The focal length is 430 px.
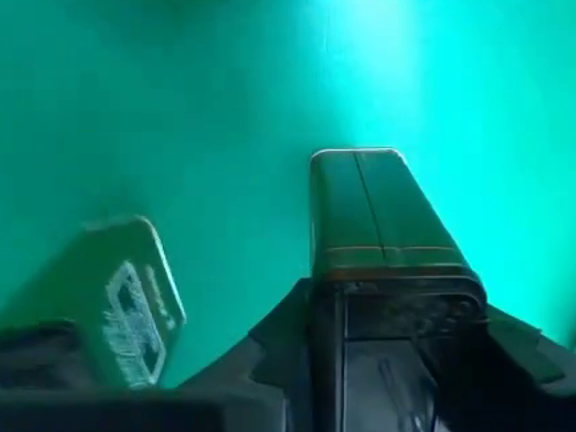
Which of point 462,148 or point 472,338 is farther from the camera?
point 462,148

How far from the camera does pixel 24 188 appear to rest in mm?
201

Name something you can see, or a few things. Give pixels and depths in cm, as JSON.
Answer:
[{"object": "dark box", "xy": [367, 216], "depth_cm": 10.0}]

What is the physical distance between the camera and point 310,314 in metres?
0.08

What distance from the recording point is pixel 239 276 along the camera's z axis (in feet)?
0.72

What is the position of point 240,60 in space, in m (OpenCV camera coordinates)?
(-0.018, -0.062, 0.177)

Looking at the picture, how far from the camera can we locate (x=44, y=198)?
0.20 metres

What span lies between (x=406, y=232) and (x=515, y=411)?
41 mm

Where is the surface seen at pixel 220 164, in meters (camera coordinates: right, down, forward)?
(-0.029, -0.022, 0.194)

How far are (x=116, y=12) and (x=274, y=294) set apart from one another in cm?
14.0

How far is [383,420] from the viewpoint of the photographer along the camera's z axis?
7.8cm

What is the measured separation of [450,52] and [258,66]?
8.0cm

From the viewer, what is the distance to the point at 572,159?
19.4 centimetres

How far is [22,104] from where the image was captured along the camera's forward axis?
0.614 ft

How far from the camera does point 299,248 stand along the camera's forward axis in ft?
0.70

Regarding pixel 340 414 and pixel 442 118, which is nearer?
pixel 340 414

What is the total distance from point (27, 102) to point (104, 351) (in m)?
0.11

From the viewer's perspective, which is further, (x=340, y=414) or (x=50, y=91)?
(x=50, y=91)
